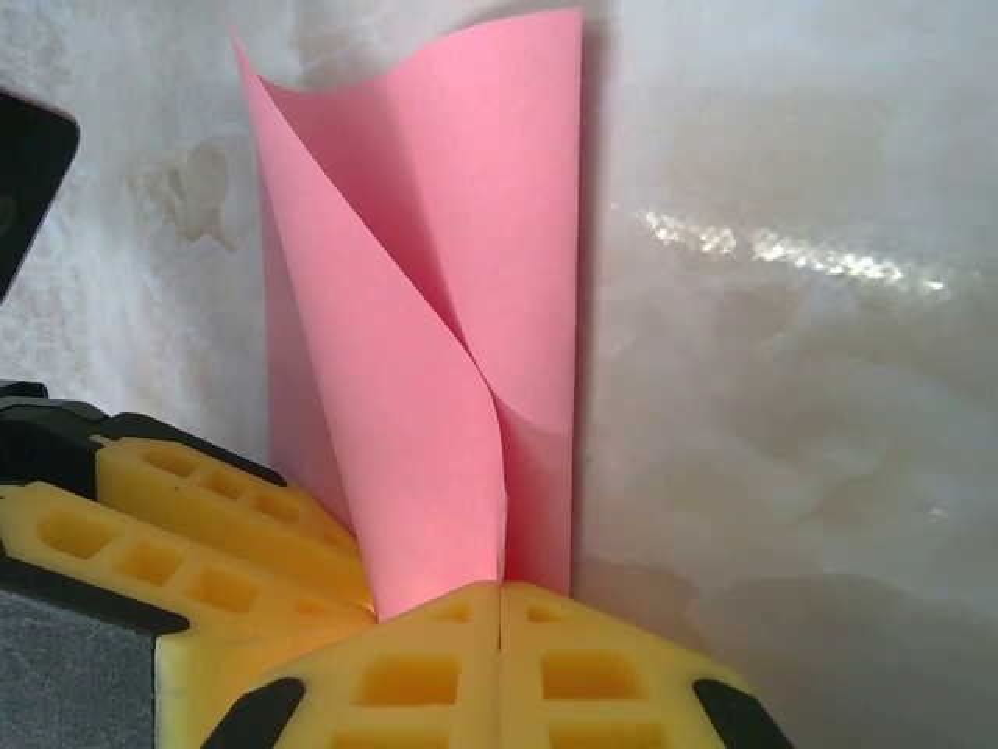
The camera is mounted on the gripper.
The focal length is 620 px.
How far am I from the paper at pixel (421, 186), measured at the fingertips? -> 0.067 metres.
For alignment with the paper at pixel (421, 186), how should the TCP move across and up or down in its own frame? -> 0.013 metres left; 0.058 metres up.
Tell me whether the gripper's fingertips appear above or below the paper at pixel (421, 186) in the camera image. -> Below.
